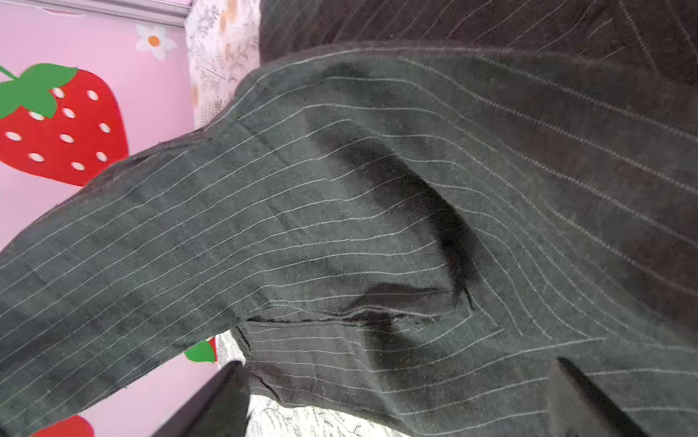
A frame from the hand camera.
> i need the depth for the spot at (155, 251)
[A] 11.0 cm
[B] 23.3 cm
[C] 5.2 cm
[B] 23.3 cm
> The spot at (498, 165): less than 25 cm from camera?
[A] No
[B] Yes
[B] Yes
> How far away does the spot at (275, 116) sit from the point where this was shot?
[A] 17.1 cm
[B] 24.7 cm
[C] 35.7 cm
[A] 17.1 cm
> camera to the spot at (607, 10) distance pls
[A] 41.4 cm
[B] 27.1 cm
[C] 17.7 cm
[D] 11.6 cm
[D] 11.6 cm
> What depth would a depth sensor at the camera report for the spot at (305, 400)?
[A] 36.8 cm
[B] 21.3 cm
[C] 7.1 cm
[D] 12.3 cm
[A] 36.8 cm
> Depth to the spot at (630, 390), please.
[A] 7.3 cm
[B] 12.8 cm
[B] 12.8 cm
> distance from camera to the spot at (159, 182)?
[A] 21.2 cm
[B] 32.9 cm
[A] 21.2 cm
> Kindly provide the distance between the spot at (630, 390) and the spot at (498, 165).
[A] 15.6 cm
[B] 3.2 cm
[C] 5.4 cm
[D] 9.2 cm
[D] 9.2 cm
